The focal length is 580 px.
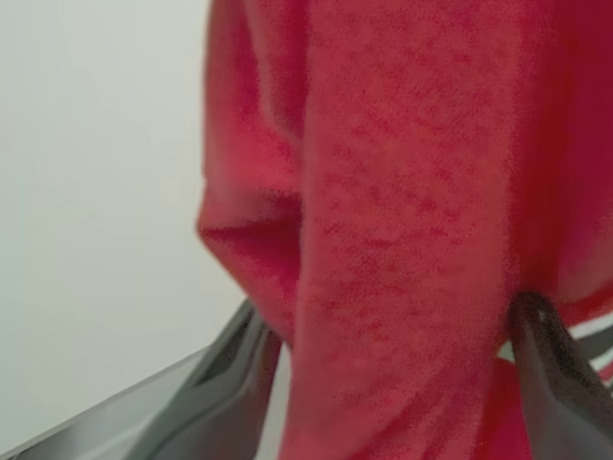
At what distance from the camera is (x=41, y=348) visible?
0.637m

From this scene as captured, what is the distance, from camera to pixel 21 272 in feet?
1.992

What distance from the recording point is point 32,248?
611mm

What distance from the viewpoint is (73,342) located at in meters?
0.658

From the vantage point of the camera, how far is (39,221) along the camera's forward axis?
60.9 centimetres

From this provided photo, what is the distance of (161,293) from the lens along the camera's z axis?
65.8 cm

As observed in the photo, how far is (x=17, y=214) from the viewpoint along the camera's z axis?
58.9cm
